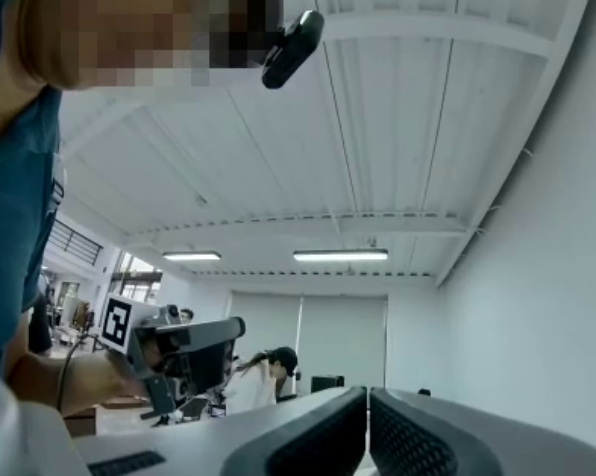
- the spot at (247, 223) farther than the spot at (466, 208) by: 1.17 m
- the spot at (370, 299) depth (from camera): 4.18 m
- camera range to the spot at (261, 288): 5.03 m
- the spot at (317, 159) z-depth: 2.03 m
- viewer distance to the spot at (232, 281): 5.40 m
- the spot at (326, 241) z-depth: 3.32 m
